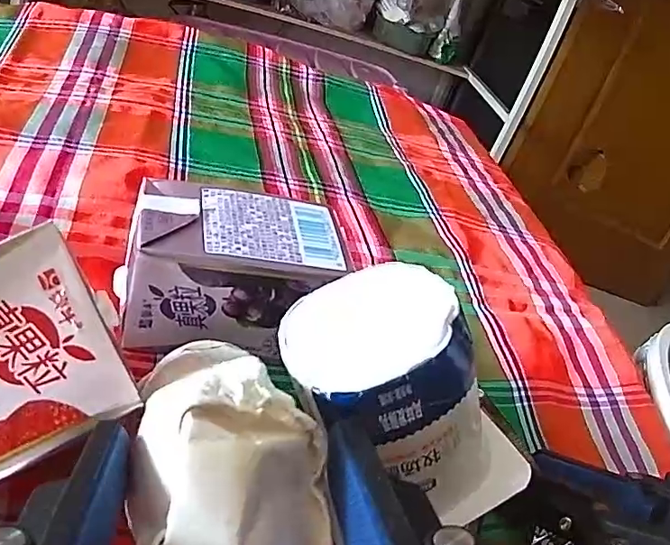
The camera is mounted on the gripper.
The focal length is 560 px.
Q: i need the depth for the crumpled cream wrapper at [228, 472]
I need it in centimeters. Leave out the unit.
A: 9.2
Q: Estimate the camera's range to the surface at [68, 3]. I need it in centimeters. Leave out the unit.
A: 109.2
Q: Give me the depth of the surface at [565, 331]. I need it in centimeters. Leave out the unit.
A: 30.9
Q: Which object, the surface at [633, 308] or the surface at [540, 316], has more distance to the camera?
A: surface at [633, 308]
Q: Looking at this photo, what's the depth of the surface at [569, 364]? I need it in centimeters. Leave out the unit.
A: 28.6
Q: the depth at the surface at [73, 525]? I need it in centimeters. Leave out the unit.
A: 7.1
